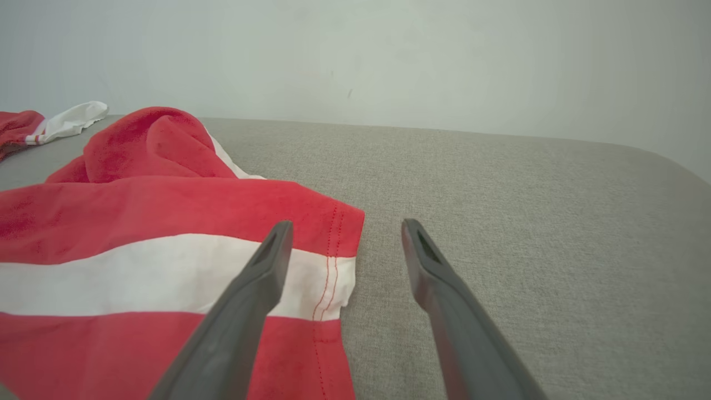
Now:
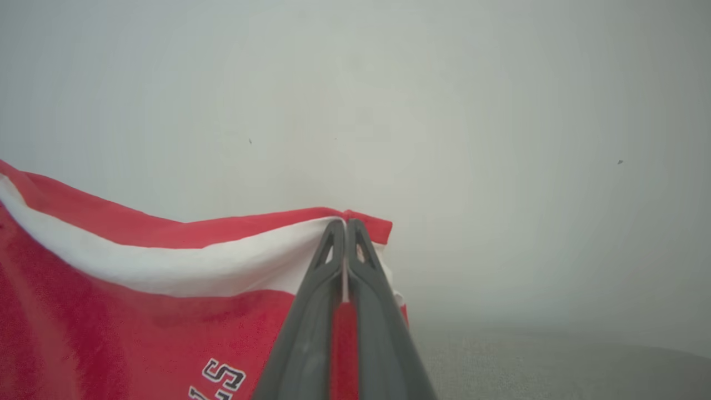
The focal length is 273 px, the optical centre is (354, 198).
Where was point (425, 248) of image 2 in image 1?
[431, 61]
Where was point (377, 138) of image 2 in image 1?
out of view
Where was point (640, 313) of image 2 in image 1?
[617, 123]
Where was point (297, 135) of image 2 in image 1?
out of view
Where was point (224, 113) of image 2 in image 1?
out of view
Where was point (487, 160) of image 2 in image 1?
out of view
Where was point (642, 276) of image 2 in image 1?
[628, 85]
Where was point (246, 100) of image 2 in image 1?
out of view
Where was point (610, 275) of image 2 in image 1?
[599, 84]
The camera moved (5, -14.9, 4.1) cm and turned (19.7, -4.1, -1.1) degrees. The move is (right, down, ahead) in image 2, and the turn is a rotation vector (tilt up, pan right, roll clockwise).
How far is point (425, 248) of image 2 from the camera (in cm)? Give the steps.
Same point in image 1: (431, 61)
Lens distortion: small
Without the rotation = (431, 61) rotated by (-19.7, 4.1, 1.1) degrees = (445, 165)
Disparity in y = 165 - 248 = -83 px
Pixels from centre = 165 - 198 = -33 px
Depth = (focal length * move down - pixels from centre * move ahead) / disparity = (273 * (-14.9) - (-33) * 4.1) / (-83) = (-4067.7 - (-135.3)) / (-83) = -3932.4 / (-83) = 47.4 cm
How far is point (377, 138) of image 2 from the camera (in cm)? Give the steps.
Same point in image 1: out of view, so can't triangulate
Estimated depth ~ 43.6 cm
